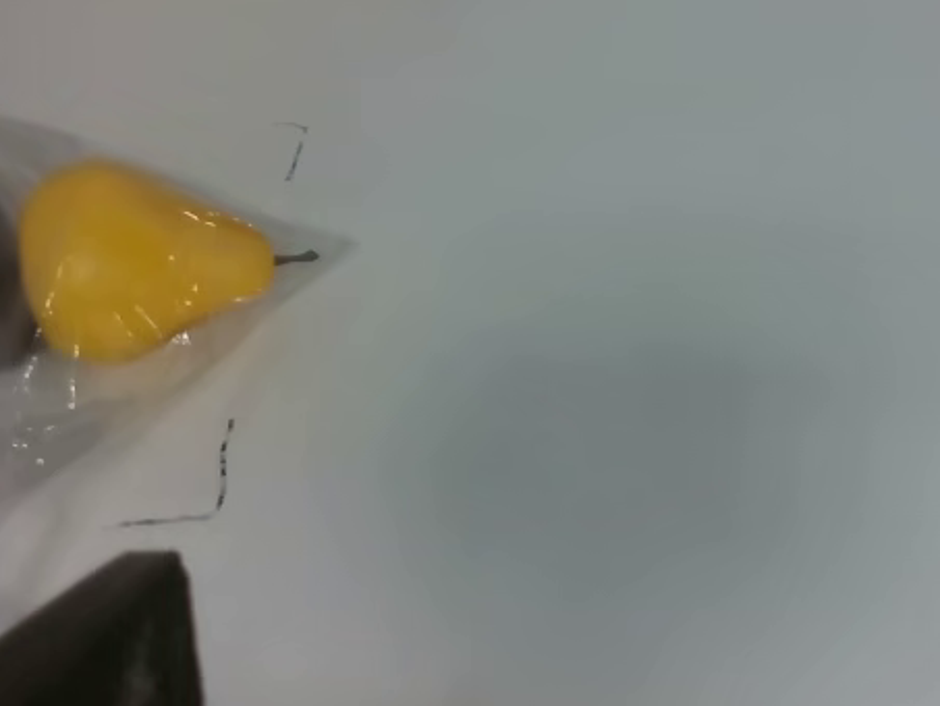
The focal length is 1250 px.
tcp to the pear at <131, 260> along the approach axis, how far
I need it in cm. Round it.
34
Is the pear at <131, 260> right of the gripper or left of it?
left
